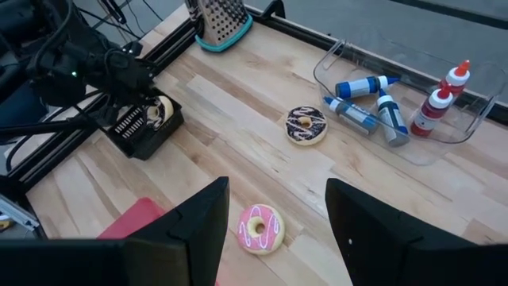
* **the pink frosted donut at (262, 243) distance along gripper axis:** 0.238 meters
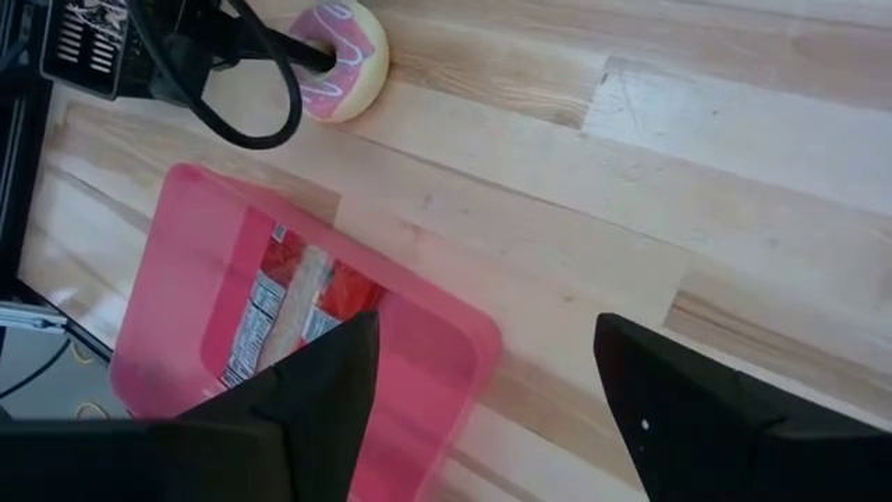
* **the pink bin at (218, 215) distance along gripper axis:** 0.244 meters
